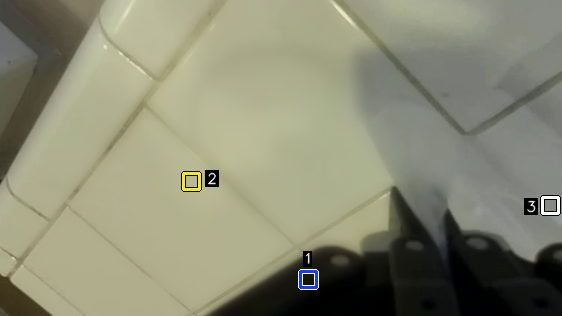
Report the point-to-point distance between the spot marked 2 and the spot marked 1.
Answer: roughly 18.0 cm
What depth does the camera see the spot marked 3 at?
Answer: roughly 20.8 cm
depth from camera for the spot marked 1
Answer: roughly 11.2 cm
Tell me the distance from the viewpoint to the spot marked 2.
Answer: roughly 28.4 cm
